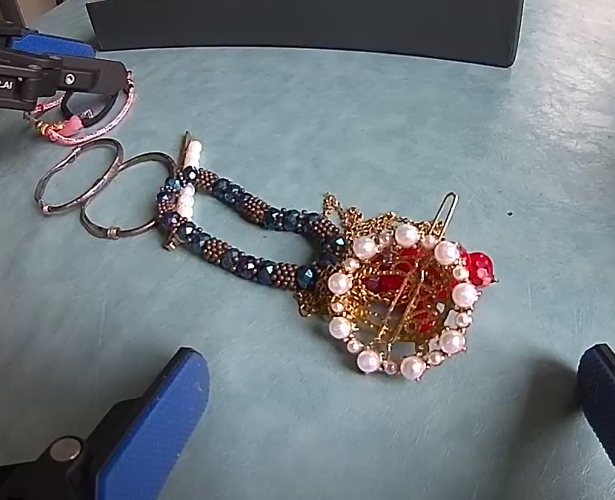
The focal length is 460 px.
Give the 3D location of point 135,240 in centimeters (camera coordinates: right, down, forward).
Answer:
(-6.5, -0.3, 16.4)

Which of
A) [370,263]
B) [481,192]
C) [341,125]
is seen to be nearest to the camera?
[370,263]

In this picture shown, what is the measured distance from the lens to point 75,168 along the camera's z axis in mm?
203

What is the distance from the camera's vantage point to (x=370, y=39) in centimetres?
22.5

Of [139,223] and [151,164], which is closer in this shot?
[139,223]

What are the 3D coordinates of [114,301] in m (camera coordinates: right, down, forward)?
(-0.067, 0.018, 0.147)

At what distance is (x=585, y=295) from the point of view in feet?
0.390

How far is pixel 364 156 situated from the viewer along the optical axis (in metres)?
0.175

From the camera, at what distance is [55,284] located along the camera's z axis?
15.7 cm

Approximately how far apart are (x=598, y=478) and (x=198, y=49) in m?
0.298

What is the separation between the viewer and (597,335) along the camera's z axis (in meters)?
0.110

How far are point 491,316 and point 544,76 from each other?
0.150 m

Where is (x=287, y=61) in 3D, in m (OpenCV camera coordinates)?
(-0.013, -0.103, 0.237)

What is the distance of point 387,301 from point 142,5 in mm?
256

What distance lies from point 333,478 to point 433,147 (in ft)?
0.420

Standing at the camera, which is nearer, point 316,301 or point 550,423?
point 550,423

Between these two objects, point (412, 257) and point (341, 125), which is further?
point (341, 125)

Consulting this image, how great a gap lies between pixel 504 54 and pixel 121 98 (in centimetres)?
21.5

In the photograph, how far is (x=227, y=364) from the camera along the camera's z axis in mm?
126

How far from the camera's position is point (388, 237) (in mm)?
118

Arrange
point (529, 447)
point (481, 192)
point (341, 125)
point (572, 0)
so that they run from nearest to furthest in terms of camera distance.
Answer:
point (529, 447) < point (481, 192) < point (341, 125) < point (572, 0)

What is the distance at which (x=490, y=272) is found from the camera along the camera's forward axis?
120mm
